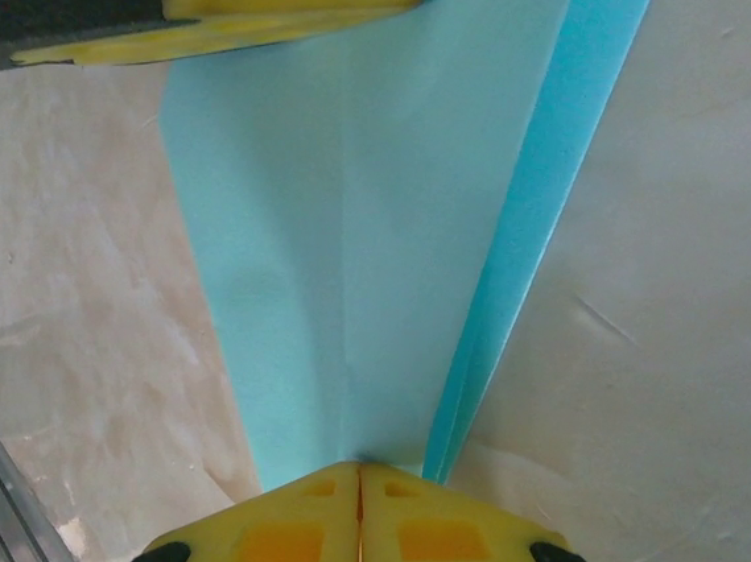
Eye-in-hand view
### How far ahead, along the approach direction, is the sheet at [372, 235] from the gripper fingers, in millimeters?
23

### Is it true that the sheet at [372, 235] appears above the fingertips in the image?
yes

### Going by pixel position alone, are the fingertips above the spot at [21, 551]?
yes

